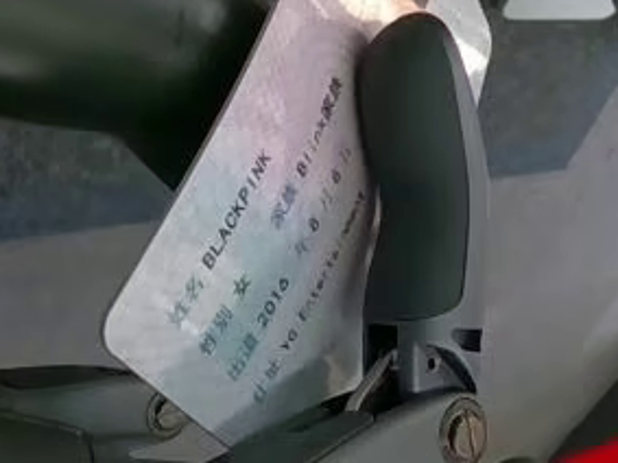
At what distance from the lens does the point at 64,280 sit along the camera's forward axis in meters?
1.55

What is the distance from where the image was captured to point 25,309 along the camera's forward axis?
156.4 cm

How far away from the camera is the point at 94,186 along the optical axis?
1.43 m

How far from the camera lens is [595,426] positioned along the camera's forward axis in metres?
3.56

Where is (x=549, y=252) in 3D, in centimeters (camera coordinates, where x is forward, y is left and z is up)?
(236.4, -61.7, -5.3)

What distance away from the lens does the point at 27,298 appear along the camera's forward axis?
1.54 m

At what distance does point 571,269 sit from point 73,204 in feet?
4.98

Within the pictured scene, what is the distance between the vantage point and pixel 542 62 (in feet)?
5.74

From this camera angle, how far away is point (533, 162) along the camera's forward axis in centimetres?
200.6

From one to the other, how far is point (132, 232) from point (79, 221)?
10.1 cm

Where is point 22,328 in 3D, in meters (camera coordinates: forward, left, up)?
(1.603, 0.470, -0.162)

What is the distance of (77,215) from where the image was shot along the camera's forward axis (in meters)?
1.46

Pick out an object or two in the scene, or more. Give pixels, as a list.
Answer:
- white printed ID card (282, 202)
